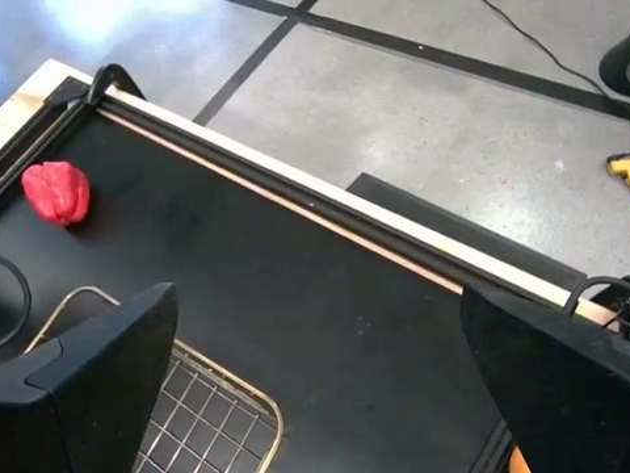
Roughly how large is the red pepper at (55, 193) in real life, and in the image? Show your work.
Real size ≈ 7.8 cm
Edge pixels: (55, 160), (55, 224)
Size in pixels = 224 − 160 = 64 px
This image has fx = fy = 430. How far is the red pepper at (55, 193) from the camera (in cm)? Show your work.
Depth = focal length × real size / size in pixels = 430 × 7.8 / 64 = 52.4 cm
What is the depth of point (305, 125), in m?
1.597
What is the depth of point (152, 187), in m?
0.558
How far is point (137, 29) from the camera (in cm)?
210.4
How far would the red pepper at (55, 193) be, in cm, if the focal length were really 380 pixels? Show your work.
Depth = focal length × real size / size in pixels = 380 × 7.8 / 64 = 46.3 cm
